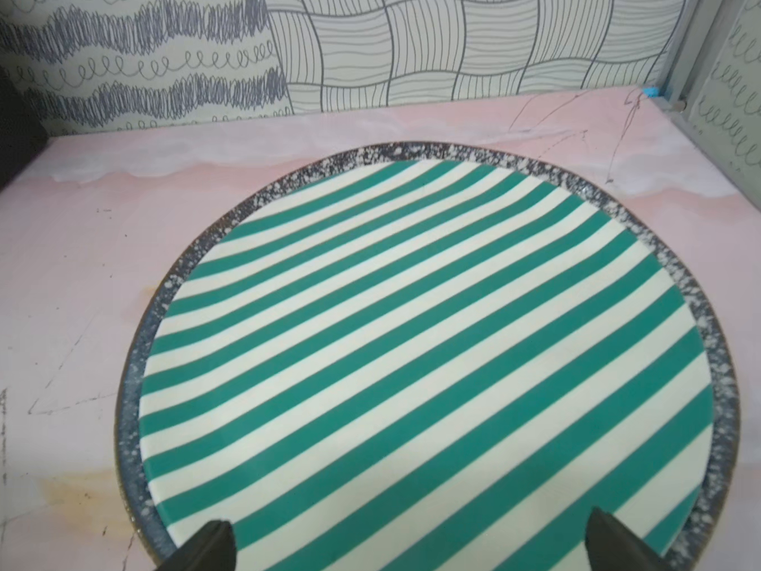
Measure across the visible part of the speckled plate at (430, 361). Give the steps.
Real size ≈ 25.1 cm
Edge pixels: (120, 400), (736, 411)
Apparent size = √((736 − 120)² + (411 − 400)²) = 616 px
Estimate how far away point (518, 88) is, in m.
0.393
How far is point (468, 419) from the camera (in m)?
0.158
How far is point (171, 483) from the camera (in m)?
0.144
